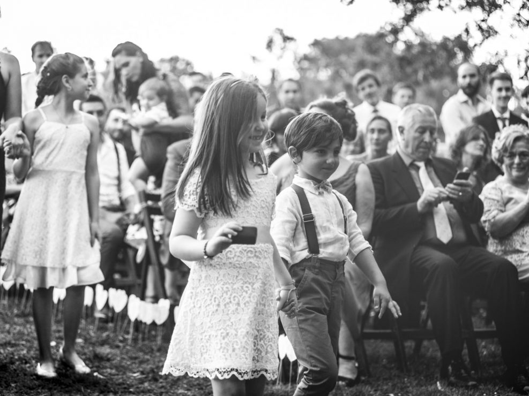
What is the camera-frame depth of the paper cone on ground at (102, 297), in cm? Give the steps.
Opposite edges: (100, 284), (100, 310)
Real size across the view ≈ 24.9 cm
Apparent size = 310 − 284 = 26 px
Focal length ≈ 710 px
Depth = focal length × real size ÷ apparent size = 710 × 24.9 ÷ 26 = 680.0 cm
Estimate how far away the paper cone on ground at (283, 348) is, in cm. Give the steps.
Opposite edges: (282, 334), (283, 358)
Real size across the view ≈ 17.1 cm
Apparent size = √((283 − 282)² + (358 − 334)²) = 24 px
Depth = focal length × real size ÷ apparent size = 710 × 17.1 ÷ 24 = 505.9 cm
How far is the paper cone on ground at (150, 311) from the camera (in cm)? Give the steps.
Opposite edges: (150, 302), (149, 324)
Real size across the view ≈ 19.3 cm
Apparent size = √((150 − 149)² + (324 − 302)²) = 22 px
Depth = focal length × real size ÷ apparent size = 710 × 19.3 ÷ 22 = 622.9 cm
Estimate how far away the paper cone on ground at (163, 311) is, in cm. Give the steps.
Opposite edges: (164, 299), (159, 324)
Real size across the view ≈ 23.5 cm
Apparent size = √((164 − 159)² + (324 − 299)²) = 25 px
Depth = focal length × real size ÷ apparent size = 710 × 23.5 ÷ 25 = 667.4 cm
